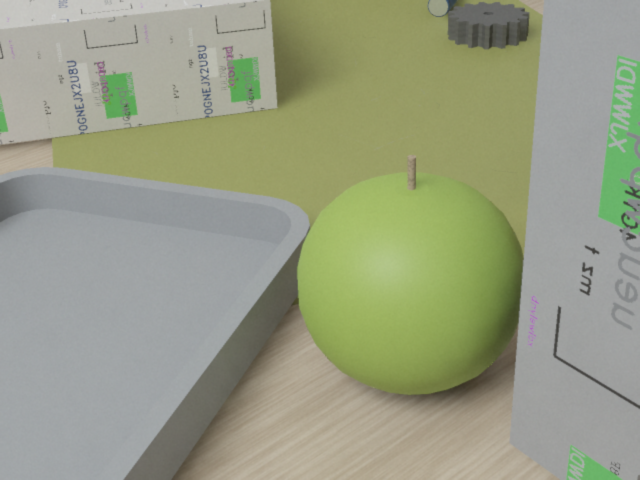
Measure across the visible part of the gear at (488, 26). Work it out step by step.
Physical size ≈ 4.7 cm
Edge pixels: (448, 26), (528, 26)
Size in the image = 528 - 448 = 80 px
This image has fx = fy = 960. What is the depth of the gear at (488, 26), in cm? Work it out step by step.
Depth = focal length · physical size / size in the image = 960 · 4.7 / 80 = 56.4 cm
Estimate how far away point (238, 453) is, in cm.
28.1
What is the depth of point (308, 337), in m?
0.329
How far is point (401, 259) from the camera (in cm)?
26.4
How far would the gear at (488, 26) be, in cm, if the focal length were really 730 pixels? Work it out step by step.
Depth = focal length · physical size / size in the image = 730 · 4.7 / 80 = 42.9 cm
